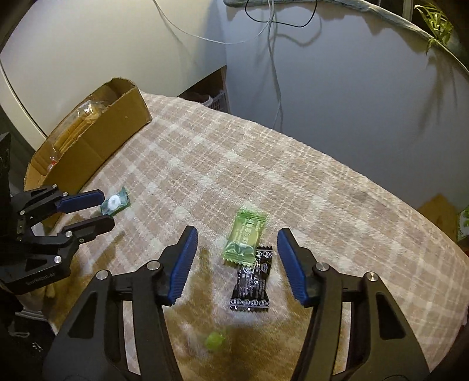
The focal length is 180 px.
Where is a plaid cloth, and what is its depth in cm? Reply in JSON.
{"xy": [199, 163], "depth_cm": 18.6}
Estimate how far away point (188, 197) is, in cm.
16.7
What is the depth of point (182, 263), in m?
0.081
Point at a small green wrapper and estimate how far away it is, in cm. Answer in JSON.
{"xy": [240, 249], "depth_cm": 12.9}
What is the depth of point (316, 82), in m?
0.446
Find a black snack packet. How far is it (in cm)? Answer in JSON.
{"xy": [249, 295], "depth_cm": 11.2}
